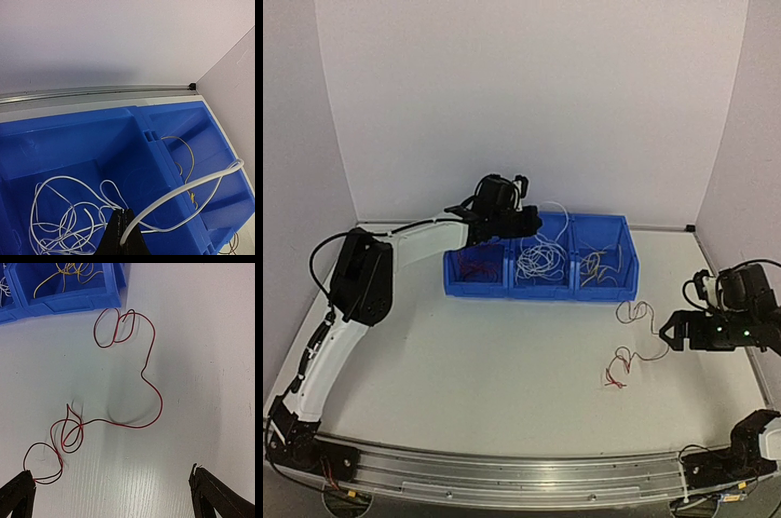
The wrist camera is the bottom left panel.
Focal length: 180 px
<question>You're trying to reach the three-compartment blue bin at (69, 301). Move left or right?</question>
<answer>Left.</answer>
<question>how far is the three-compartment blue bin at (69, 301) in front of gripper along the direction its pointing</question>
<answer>0.206 meters.</answer>
